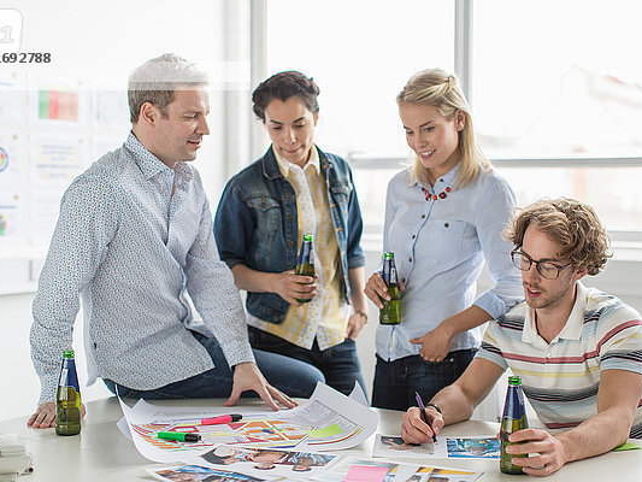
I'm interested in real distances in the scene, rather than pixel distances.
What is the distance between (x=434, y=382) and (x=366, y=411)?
0.45 m

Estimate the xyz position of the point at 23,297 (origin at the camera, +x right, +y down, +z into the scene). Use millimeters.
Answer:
(-1100, 207, 3053)

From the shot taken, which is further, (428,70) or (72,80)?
(72,80)

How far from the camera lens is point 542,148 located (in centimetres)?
322

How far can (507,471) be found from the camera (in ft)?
4.73

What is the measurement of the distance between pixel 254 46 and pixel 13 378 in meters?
1.90

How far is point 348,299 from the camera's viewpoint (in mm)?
2578

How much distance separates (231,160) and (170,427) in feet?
7.78

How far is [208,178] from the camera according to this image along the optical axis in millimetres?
3877

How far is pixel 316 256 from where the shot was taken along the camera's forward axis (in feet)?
8.11

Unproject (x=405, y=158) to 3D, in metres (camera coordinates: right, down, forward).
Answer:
(0.36, -0.36, 3.56)

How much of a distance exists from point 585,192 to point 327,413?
5.82 feet

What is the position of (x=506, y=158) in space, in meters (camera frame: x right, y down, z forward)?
(0.74, -0.33, 3.29)

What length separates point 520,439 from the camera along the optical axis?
142 centimetres

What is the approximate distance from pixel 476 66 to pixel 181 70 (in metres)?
1.62

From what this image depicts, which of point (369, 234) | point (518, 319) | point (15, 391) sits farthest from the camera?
point (369, 234)

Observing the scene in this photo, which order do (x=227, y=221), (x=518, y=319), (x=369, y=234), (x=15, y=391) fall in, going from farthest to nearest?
1. (x=369, y=234)
2. (x=15, y=391)
3. (x=227, y=221)
4. (x=518, y=319)

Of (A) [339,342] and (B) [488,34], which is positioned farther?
(B) [488,34]

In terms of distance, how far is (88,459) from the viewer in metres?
1.53

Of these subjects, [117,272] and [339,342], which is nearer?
[117,272]

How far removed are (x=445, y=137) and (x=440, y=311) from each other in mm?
456

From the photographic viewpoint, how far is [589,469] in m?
1.46

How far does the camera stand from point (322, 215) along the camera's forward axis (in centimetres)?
248
